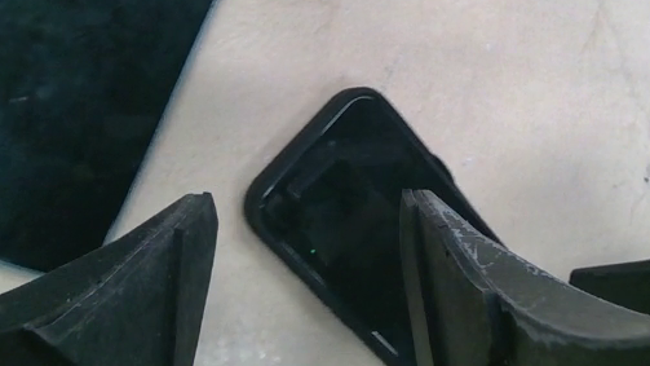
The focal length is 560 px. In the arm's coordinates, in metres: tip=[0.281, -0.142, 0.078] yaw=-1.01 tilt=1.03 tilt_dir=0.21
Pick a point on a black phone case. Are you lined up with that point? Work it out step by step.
Black phone case: at (275, 172)
Where the gripper would land if lowered vertically: (227, 193)
Error right in the picture ~ 0.016 m
Error up in the picture ~ 0.007 m
Picture right, in the arm's axes = (cos(yaw), sin(yaw)) = (cos(-1.01), sin(-1.01)) = (0.532, -0.847)
Picture up, in the arm's axes = (-sin(yaw), cos(yaw)) = (0.847, 0.532)
Move = error right * picture right + error up * picture up = 0.016 * (0.532, -0.847) + 0.007 * (0.847, 0.532) = (0.014, -0.010) m
Target = tip + move = (0.281, -0.142) + (0.014, -0.010) = (0.295, -0.152) m
Distance to move = sqrt(0.014**2 + (-0.010)**2) = 0.017 m
Lined up (within 0.02 m)? 0.017 < 0.02, so yes
